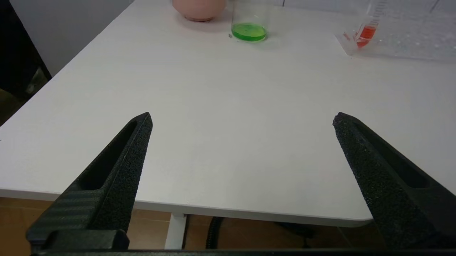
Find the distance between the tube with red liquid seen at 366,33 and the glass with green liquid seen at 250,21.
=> 0.234 m
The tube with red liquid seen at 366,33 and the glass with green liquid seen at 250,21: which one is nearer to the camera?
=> the tube with red liquid
